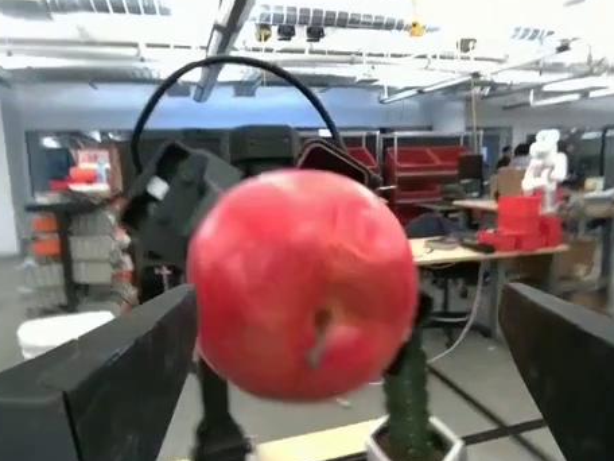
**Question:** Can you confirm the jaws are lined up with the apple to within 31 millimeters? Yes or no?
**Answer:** Yes.

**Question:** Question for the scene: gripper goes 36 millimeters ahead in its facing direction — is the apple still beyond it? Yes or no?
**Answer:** No.

